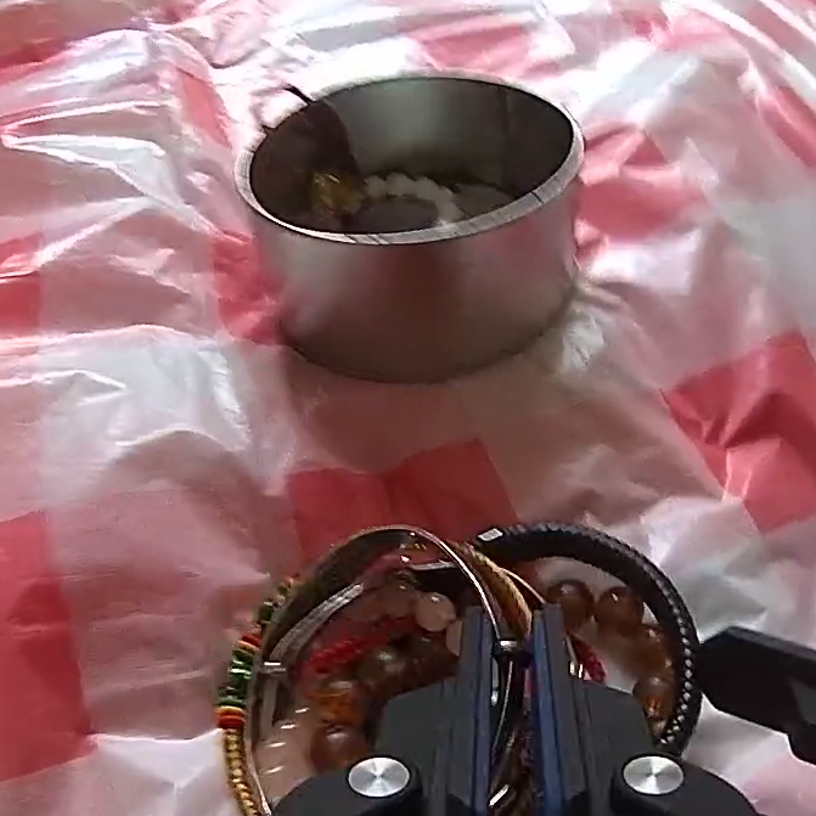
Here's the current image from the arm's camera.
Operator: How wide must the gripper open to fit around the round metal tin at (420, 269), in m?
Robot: 0.086
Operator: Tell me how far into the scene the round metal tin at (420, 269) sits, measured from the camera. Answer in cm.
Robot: 18.0
